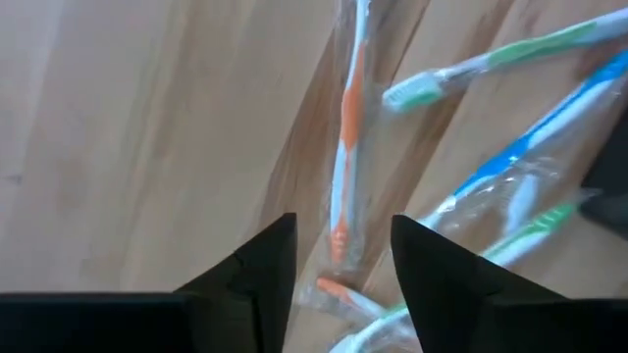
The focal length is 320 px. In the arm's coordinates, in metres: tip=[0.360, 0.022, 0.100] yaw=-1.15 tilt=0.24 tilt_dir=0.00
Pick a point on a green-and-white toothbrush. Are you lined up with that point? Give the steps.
Green-and-white toothbrush: pixel (430, 84)
Where the gripper would land: (318, 190)
Error right in the image ≈ 0.064 m
Error up in the image ≈ 0.063 m
Image right, in the arm's axes = (cos(yaw), sin(yaw)) = (cos(-1.15), sin(-1.15)) = (0.408, -0.913)
Image up, in the arm's axes = (-sin(yaw), cos(yaw)) = (0.913, 0.408)
Move = error right * image right + error up * image up = 0.064 * (0.408, -0.913) + 0.063 * (0.913, 0.408) = (0.084, -0.033) m
Goal = tip + move = (0.360, 0.022) + (0.084, -0.033) = (0.444, -0.011) m
Length of the move = sqrt(0.084^2 + (-0.033)^2) = 0.090 m
Lined up (within 0.02 m)? 0.090 >= 0.02, so no
